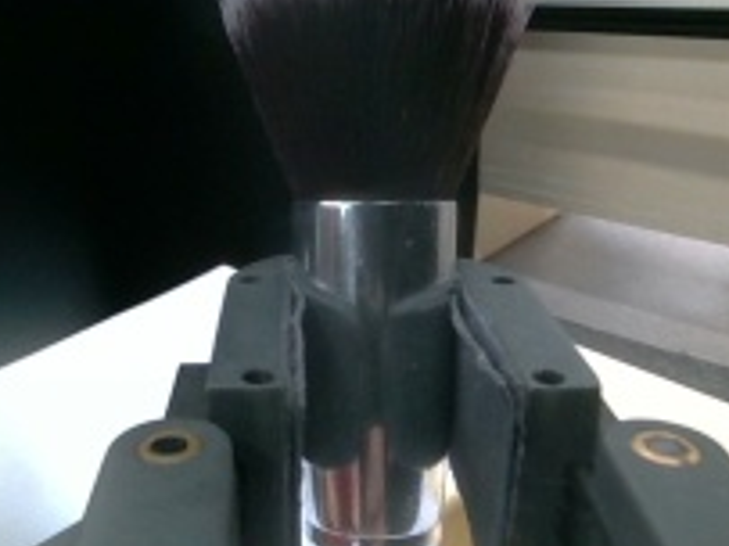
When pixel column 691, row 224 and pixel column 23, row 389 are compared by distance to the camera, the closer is pixel column 23, row 389.
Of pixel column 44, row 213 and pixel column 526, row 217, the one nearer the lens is pixel column 44, row 213.
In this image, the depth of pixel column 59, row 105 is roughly 4 feet.
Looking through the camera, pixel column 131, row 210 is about 5 feet away.
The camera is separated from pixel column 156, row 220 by 5 feet.
